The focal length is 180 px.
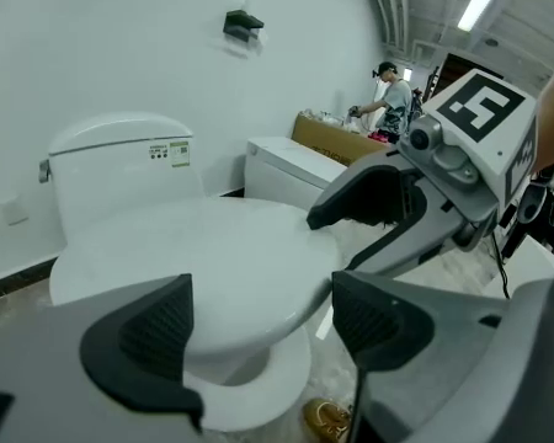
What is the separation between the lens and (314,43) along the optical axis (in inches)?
41.16

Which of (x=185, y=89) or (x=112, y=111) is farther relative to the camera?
(x=185, y=89)

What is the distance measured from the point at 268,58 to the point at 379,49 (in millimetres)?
3675

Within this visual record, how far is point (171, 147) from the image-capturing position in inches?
16.31

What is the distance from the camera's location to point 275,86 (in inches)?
39.98

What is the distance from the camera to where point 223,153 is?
997mm

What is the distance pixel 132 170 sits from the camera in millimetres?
363

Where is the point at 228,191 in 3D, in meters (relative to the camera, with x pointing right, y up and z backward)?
(-0.332, 0.201, -1.221)

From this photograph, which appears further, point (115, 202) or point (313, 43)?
point (313, 43)

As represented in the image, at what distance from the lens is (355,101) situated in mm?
2585

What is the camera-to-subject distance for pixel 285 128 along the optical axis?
136.7 centimetres

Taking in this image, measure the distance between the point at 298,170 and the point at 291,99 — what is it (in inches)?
31.54

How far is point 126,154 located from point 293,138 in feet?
4.599

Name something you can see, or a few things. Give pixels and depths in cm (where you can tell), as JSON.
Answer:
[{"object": "tank", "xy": [117, 164], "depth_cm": 32.9}, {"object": "person", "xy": [390, 96]}, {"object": "lid", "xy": [185, 256]}]

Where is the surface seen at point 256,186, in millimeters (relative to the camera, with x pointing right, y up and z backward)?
(-116, 199, -1037)

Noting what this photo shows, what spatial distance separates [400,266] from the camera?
0.112m

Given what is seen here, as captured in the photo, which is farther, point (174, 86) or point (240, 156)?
point (240, 156)

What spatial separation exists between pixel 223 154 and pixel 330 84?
4.975 ft
